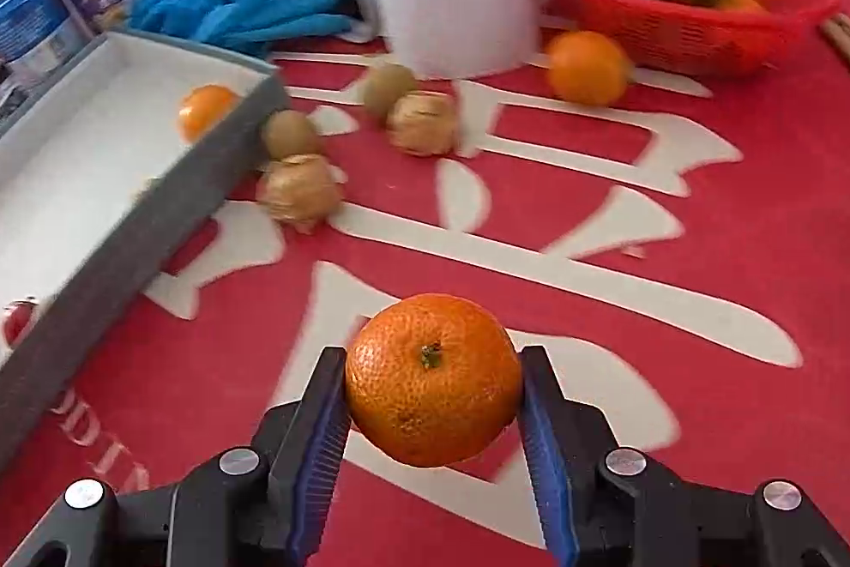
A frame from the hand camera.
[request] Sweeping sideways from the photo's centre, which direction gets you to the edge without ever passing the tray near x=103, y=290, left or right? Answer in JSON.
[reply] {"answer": "right"}
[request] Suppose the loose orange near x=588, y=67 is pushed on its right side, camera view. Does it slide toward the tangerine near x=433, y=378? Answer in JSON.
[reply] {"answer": "yes"}
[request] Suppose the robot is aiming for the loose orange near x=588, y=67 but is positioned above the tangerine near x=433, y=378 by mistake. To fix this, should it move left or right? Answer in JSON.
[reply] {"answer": "right"}
